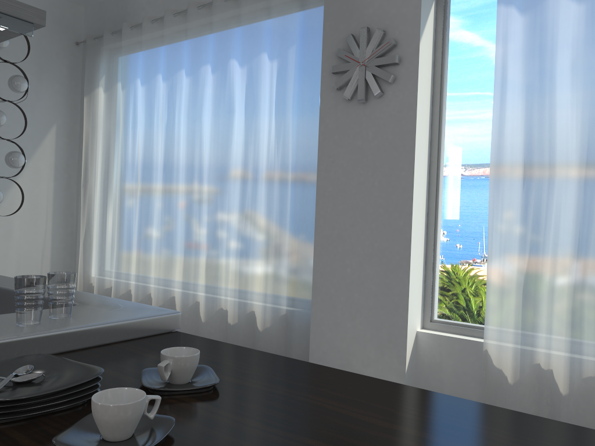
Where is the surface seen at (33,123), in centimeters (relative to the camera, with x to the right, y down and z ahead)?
(-277, -104, 540)

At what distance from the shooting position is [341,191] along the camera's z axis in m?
3.61

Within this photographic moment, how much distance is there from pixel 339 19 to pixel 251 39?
881mm

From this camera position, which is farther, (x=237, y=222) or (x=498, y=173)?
(x=237, y=222)

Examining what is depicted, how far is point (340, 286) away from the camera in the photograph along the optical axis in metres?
3.60

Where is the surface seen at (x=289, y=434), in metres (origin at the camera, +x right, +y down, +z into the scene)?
(-0.01, 0.34, 0.82)

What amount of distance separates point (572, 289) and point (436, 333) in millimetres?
890

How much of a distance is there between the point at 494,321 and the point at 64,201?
4.66 metres

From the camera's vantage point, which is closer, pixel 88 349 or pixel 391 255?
pixel 88 349

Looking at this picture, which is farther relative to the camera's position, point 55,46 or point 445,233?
point 55,46

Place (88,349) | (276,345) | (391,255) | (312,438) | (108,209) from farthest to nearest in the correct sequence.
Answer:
(108,209)
(276,345)
(391,255)
(88,349)
(312,438)

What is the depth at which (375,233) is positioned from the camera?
345cm

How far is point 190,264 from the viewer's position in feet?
15.1

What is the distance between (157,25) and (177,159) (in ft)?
4.47

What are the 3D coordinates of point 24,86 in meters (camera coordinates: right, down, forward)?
(-2.44, -1.22, 4.59)

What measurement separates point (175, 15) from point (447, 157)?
9.90 feet

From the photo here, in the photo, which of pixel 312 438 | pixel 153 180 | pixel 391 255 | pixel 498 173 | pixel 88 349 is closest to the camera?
pixel 312 438

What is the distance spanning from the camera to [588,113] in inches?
109

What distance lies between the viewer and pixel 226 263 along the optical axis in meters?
4.36

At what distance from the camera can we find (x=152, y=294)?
4.92m

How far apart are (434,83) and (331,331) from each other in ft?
6.08

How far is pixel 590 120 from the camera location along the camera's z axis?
2.78 metres

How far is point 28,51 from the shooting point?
4.69 meters
